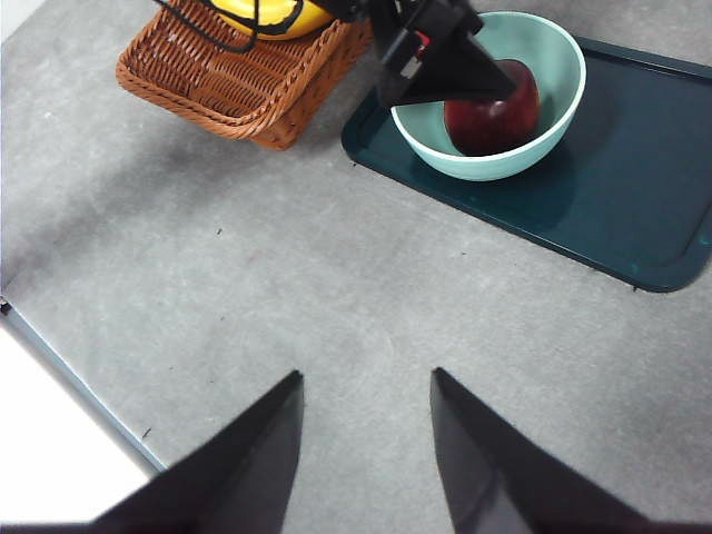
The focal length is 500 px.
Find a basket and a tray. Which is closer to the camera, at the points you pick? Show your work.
Basket: at (295, 75), depth ≈ 36.7 cm
Tray: at (619, 197), depth ≈ 31.9 cm
Compare the depths: 31.9 < 36.7
Closer to the camera: tray
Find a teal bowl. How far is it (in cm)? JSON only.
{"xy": [527, 38], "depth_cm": 33.4}
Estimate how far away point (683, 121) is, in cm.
32.8
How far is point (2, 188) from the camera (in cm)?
50.9
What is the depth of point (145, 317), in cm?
38.8
